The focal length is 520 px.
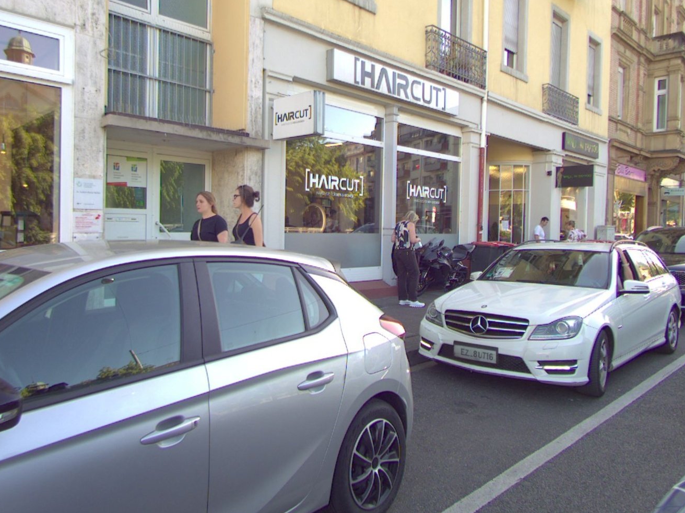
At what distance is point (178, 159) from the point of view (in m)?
7.63

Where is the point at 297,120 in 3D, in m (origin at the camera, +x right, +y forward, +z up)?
(-0.67, 7.48, 1.92)

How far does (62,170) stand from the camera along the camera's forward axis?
5.59 metres

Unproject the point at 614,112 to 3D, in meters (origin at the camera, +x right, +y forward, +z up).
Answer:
(9.43, 19.41, 4.91)

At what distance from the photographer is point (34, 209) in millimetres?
6842

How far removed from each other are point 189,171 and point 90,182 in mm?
2798

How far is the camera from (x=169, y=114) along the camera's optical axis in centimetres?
744

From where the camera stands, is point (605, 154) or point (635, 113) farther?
point (635, 113)

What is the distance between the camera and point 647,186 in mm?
22691

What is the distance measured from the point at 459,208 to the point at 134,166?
7898 millimetres

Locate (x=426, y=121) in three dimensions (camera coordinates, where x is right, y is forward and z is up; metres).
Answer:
(1.76, 11.29, 2.80)

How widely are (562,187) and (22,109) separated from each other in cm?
1467

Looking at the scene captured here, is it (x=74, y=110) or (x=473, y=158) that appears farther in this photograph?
(x=473, y=158)

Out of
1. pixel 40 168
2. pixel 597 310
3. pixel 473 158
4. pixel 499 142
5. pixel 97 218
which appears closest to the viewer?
pixel 597 310

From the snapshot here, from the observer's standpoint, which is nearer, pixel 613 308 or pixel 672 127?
pixel 613 308

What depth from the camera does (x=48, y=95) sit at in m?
6.36

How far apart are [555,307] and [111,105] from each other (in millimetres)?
5820

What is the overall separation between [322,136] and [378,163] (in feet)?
6.03

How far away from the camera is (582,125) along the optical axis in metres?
17.1

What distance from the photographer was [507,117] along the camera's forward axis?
44.6 ft

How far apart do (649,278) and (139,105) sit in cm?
696

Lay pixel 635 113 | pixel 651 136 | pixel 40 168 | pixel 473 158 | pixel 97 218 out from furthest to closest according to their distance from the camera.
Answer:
pixel 651 136 > pixel 635 113 > pixel 473 158 > pixel 40 168 > pixel 97 218

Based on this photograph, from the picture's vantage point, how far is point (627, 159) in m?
20.7
